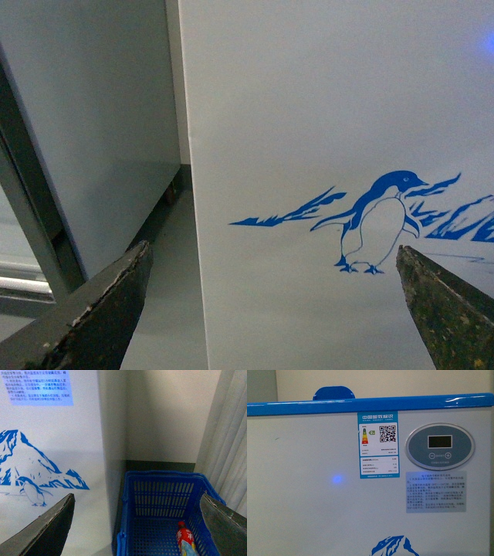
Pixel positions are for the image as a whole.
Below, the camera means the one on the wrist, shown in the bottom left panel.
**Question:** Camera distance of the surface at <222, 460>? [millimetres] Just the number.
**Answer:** 614

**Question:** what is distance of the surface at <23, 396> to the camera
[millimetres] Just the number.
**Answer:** 248

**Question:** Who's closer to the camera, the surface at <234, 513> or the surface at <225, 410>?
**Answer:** surface at <234, 513>

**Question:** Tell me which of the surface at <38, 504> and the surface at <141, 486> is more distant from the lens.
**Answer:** surface at <141, 486>

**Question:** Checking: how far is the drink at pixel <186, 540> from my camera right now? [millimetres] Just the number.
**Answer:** 603

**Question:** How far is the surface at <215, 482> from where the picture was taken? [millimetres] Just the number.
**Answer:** 673

